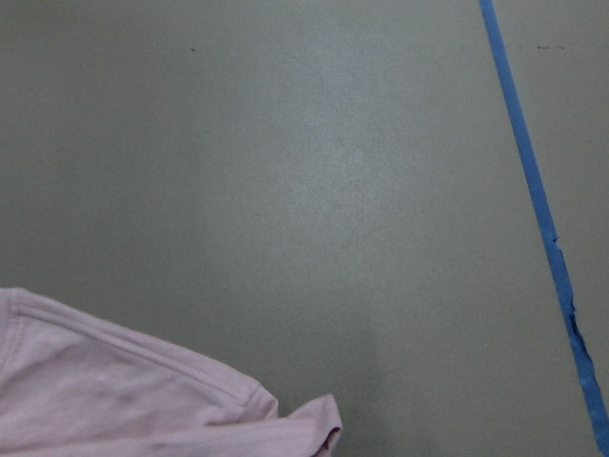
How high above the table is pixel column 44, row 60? ~0.0 inches
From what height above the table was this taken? ~9.4 inches
